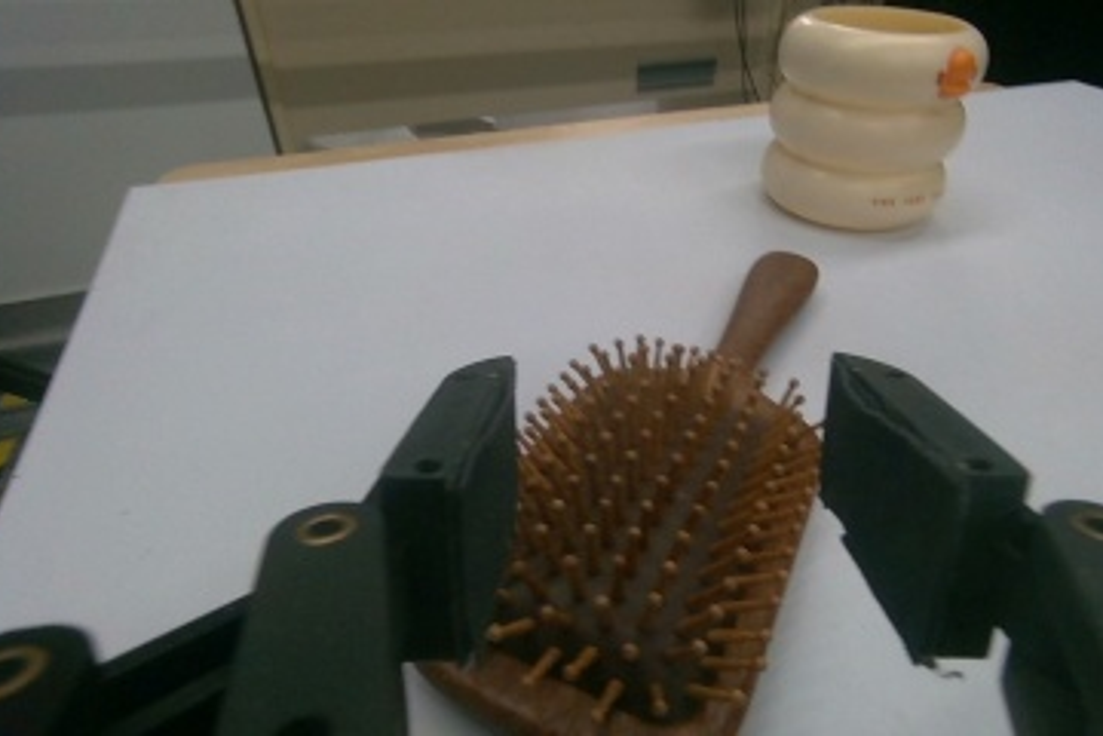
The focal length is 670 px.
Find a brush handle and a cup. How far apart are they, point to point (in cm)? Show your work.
Brush handle: pixel (782, 280), depth ≈ 28.2 cm
Cup: pixel (880, 62), depth ≈ 30.7 cm
Offset in the image plane ≈ 11.8 cm
Depth offset = 30.7 − 28.2 = 2.5 cm
Total distance = √(offset in the image plane² + depth offset²) = √(11.8² + 2.5²) = 12.1 cm
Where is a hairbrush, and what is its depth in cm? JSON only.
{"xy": [669, 461], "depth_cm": 16.5}
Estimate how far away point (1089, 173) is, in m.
0.447
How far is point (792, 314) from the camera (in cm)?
27.6
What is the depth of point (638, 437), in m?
0.170
